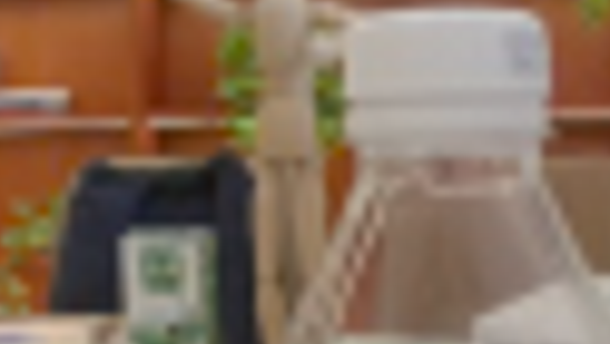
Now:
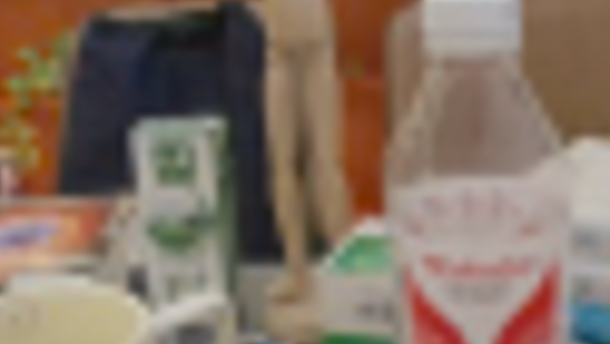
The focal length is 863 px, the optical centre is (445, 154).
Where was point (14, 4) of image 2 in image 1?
[12, 159]
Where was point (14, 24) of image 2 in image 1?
[11, 179]
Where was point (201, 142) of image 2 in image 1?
[190, 253]
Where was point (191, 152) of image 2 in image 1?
[180, 261]
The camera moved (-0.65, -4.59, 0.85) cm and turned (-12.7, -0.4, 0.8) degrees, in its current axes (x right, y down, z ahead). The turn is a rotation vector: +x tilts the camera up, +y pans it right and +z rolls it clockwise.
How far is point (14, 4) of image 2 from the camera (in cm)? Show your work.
Match in image 1: (12, 159)
Lens distortion: too large to triangulate
Depth by eye ≈ 246.5 cm
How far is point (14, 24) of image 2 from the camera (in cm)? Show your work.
Match in image 1: (11, 179)
Lens distortion: too large to triangulate
Depth by eye ≈ 248.2 cm
